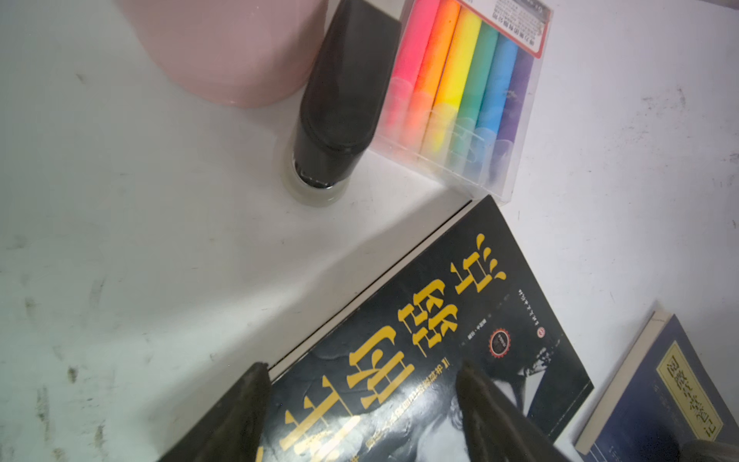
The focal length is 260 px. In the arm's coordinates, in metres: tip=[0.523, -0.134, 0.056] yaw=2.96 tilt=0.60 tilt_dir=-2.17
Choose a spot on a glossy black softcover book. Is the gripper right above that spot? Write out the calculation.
Glossy black softcover book: at (363, 400)
Spot straight below the gripper: (346, 339)
Offset right in the image ≈ 0.008 m
Offset up in the image ≈ -0.029 m
Image right, in the arm's axes = (cos(yaw), sin(yaw)) = (cos(2.96), sin(2.96)) = (-0.984, 0.181)
Image up, in the arm's axes = (-sin(yaw), cos(yaw)) = (-0.181, -0.984)
Move = offset right * image right + offset up * image up = 0.008 * (-0.984, 0.181) + (-0.029) * (-0.181, -0.984) = (-0.003, 0.030) m
New position = tip + move = (0.523, -0.134) + (-0.003, 0.030) = (0.520, -0.104) m
Distance to move = sqrt((-0.003)^2 + 0.030^2) = 0.030 m
Lined up (within 0.02 m)? 0.030 >= 0.02, so no
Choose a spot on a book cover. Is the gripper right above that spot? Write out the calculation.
Book cover: at (671, 409)
Spot straight below the gripper: (346, 339)
Offset right in the image ≈ 0.256 m
Offset up in the image ≈ -0.074 m
Image right, in the arm's axes = (cos(yaw), sin(yaw)) = (cos(2.96), sin(2.96)) = (-0.984, 0.181)
Image up, in the arm's axes = (-sin(yaw), cos(yaw)) = (-0.181, -0.984)
Move = offset right * image right + offset up * image up = 0.256 * (-0.984, 0.181) + (-0.074) * (-0.181, -0.984) = (-0.239, 0.119) m
New position = tip + move = (0.523, -0.134) + (-0.239, 0.119) = (0.284, -0.015) m
Distance to move = sqrt((-0.239)^2 + 0.119^2) = 0.267 m
Lined up (within 0.02 m)? 0.267 >= 0.02, so no
